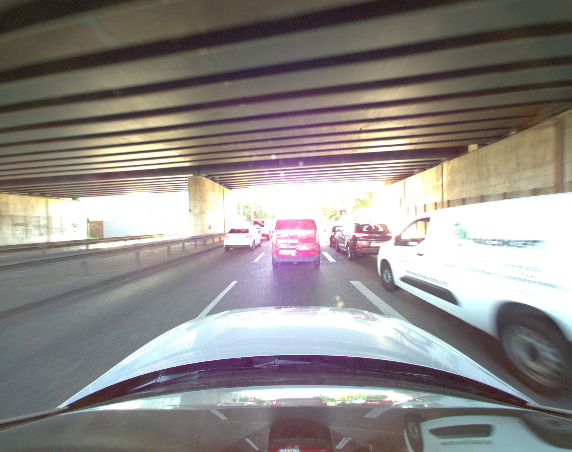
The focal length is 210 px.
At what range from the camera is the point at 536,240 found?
6.60 feet

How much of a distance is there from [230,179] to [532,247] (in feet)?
60.1

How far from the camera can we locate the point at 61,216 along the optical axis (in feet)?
78.0

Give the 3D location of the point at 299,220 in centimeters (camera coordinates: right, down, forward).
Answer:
(32, -15, 750)

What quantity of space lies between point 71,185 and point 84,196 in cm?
920

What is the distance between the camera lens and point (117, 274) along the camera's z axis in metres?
6.03

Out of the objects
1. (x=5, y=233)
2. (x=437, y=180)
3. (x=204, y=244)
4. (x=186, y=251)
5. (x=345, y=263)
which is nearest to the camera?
(x=345, y=263)

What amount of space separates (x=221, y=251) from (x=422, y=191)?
13.4 meters

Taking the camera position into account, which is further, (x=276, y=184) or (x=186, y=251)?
(x=276, y=184)

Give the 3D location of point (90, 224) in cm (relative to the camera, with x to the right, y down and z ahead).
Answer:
(-2790, -7, 2989)

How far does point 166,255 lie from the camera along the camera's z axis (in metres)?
9.73

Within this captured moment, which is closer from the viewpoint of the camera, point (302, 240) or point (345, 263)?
point (302, 240)

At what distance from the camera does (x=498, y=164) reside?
8884 millimetres

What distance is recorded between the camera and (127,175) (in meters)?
16.5

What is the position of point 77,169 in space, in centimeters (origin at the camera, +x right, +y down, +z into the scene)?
(-1306, -337, 1318)

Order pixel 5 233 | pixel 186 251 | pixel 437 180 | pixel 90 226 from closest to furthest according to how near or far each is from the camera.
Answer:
pixel 186 251, pixel 437 180, pixel 5 233, pixel 90 226

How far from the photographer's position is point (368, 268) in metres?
7.35

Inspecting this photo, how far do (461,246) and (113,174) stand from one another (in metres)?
21.8

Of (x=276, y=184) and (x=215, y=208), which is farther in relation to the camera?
(x=276, y=184)

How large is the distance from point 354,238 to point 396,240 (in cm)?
426

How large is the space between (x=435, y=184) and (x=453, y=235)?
12170 millimetres

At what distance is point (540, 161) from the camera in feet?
24.1

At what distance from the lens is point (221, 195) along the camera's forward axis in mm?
18483
